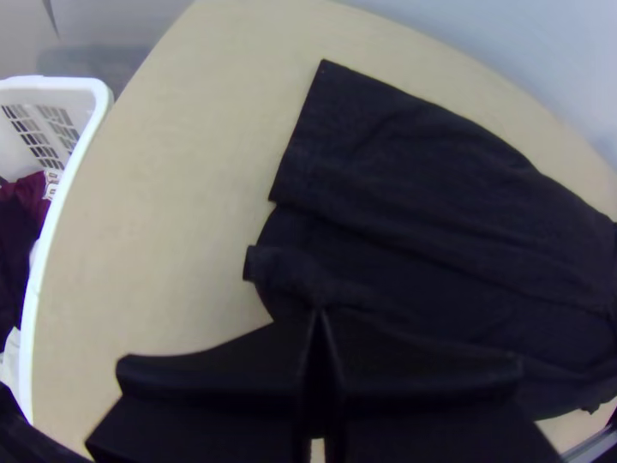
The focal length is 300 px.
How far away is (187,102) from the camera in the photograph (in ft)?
0.78

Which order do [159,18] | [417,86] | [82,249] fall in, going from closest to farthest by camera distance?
[82,249] < [417,86] < [159,18]

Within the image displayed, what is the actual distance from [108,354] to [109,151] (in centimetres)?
17.1

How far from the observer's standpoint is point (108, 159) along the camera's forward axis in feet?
0.69

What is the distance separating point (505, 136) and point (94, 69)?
0.80 meters

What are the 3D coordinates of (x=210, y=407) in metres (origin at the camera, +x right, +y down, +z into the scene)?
(-0.016, 0.029, 0.040)

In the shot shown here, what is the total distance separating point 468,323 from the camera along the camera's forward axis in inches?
8.80

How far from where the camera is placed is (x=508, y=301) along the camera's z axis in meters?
0.24

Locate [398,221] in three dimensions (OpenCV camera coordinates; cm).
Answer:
(7.3, -0.8, 23.3)

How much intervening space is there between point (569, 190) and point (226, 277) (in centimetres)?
45.0

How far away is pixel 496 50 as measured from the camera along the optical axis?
0.33 meters

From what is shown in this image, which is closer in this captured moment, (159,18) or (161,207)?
(161,207)

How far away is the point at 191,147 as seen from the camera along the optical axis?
22.6 cm

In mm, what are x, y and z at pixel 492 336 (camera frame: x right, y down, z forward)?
(171, 98, 225)

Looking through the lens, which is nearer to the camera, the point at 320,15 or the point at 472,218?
the point at 472,218

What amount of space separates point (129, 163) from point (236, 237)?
117mm

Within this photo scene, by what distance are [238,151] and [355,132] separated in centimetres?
10.1

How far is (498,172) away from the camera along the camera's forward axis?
0.27 meters

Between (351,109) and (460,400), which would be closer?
(460,400)

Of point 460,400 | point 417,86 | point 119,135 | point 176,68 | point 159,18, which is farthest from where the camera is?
point 159,18

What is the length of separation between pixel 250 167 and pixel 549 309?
1.148 ft

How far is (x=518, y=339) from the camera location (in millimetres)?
229

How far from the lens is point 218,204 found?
0.715 ft
